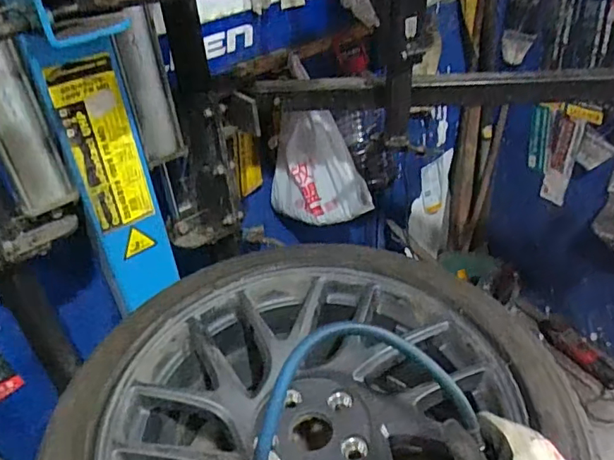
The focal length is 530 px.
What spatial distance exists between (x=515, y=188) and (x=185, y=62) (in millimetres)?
1207

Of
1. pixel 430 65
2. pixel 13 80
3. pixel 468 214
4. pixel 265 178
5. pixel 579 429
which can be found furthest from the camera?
pixel 468 214

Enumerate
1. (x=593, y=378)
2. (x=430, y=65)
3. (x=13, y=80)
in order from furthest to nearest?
1. (x=593, y=378)
2. (x=430, y=65)
3. (x=13, y=80)

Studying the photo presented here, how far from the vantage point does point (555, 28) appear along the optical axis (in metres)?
1.408

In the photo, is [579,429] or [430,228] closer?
[579,429]

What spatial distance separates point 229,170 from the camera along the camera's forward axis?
40.24 inches

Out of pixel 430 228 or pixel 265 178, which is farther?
pixel 430 228

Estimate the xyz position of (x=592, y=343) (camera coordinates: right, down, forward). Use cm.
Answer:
(89.9, 35.9, 166.0)

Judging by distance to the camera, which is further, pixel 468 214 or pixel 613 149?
pixel 468 214

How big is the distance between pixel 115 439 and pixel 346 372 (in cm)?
29.3

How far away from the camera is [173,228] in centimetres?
107.1

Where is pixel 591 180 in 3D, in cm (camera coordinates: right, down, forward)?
(81.4, -14.2, 150.6)

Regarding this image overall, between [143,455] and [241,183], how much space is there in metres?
0.774

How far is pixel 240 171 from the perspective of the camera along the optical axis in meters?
1.260

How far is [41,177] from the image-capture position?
83.6cm

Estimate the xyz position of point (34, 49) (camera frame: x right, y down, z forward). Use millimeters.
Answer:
(-375, -249, 726)

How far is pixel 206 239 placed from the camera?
43.33 inches

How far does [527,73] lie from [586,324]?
82.9 cm

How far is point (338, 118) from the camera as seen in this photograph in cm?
132.1

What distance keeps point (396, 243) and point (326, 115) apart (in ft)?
2.024

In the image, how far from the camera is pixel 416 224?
179.5 centimetres

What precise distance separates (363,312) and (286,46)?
2.200 ft

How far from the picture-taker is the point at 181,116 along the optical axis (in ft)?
3.147
